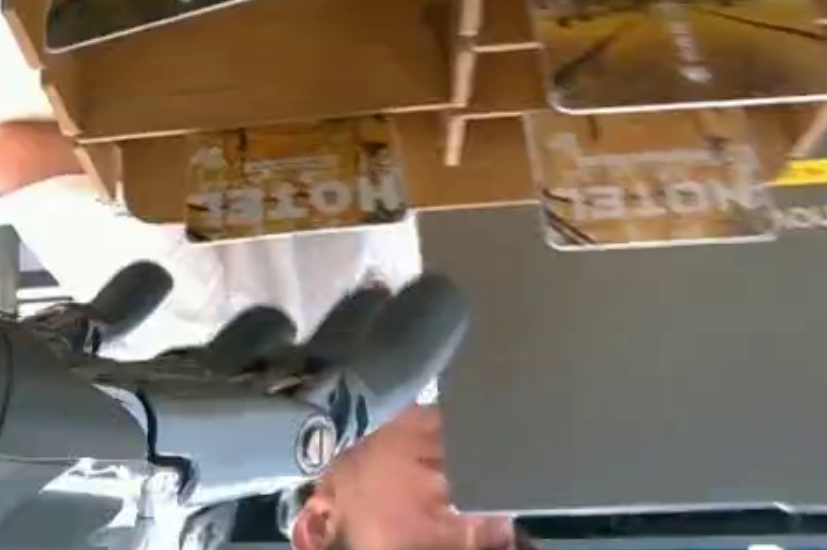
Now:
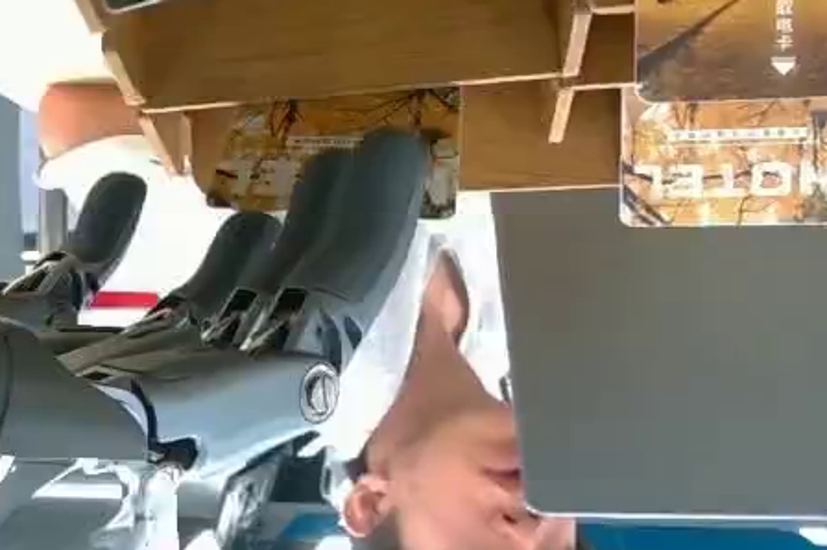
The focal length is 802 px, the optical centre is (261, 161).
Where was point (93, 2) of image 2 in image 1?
[33, 42]
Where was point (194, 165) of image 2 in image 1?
[134, 191]
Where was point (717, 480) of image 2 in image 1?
[625, 479]
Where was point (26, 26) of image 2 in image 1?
out of view
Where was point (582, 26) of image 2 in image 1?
[467, 63]
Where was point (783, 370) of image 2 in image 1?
[683, 375]
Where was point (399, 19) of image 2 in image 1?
[311, 59]
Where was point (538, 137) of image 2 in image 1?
[440, 163]
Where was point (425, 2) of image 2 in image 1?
[334, 44]
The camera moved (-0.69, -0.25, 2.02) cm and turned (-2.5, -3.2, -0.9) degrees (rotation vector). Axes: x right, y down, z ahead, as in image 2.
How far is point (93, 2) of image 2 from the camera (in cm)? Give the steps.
Match in image 1: (33, 42)
Lens distortion: small
With the camera's turn undone = (33, 42) rotated by (2.5, 3.2, 0.9) degrees = (81, 5)
Shift in x = 81 - 93 = -12 px
Pixels from centre = 81 - 261 = -180 px
Depth = (focal length * move right - pixels from centre * move ahead) / shift = (802 * (-0.69) - (-180) * 2.02) / (-12) = (-553.38 - (-363.6)) / (-12) = -189.78 / (-12) = 15.8 cm
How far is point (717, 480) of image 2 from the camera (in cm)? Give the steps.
Match in image 1: (625, 479)
Lens distortion: small
With the camera's turn undone = (625, 479) rotated by (2.5, 3.2, 0.9) degrees = (669, 453)
Shift in x = 669 - 717 = -48 px
Pixels from centre = 669 - 261 = 408 px
Depth = (focal length * move right - pixels from centre * move ahead) / shift = (802 * (-0.69) - 408 * 2.02) / (-48) = (-553.38 - 824.16) / (-48) = -1377.54 / (-48) = 28.7 cm
